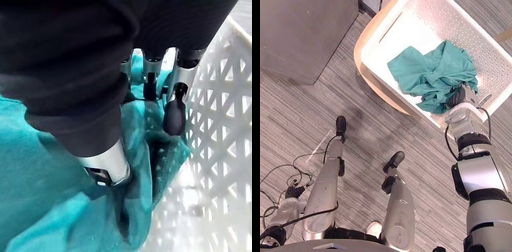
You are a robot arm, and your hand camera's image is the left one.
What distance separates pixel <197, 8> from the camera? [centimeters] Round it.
Approximately 6cm.
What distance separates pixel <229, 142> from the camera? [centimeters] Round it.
Approximately 10cm.
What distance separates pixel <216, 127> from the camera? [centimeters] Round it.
Approximately 11cm.
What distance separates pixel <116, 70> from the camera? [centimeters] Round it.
Approximately 6cm.
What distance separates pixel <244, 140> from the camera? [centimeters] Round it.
Approximately 9cm.
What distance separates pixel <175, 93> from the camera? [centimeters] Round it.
Approximately 12cm.
